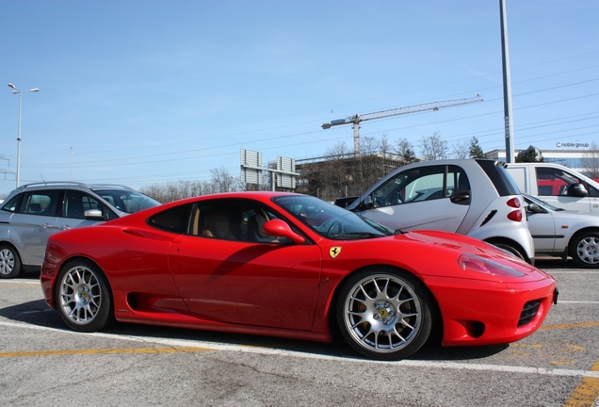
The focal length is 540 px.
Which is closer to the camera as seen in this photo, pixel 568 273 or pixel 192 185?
pixel 568 273

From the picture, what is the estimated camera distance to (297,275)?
4020 mm

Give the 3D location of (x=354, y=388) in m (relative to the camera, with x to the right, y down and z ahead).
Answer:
(0.34, 1.13, 3.28)

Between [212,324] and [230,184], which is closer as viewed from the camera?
[212,324]

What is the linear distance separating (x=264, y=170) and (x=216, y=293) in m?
18.1

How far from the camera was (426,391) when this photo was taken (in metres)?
3.19

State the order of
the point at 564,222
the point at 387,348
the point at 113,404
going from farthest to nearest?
the point at 564,222 → the point at 387,348 → the point at 113,404

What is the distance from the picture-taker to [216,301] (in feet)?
14.2

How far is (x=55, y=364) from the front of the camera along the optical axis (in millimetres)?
3994

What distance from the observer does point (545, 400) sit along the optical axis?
2.99 m

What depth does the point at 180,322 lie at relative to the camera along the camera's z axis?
4469 mm

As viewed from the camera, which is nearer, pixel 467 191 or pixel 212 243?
pixel 212 243

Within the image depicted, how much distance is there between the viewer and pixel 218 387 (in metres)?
3.38

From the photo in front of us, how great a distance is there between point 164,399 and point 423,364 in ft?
5.71

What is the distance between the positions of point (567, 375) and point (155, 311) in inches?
125

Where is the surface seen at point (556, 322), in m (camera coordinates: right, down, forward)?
(2.30, 1.07, 4.79)

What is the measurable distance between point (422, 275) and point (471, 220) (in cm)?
373

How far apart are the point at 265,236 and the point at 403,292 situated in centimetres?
120

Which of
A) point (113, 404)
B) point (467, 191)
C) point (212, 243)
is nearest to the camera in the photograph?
point (113, 404)

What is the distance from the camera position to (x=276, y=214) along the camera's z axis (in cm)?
442

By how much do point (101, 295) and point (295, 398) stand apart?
2.42m

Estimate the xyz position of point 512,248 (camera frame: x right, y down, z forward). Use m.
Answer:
(2.74, 0.57, 6.88)

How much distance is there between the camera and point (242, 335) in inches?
183
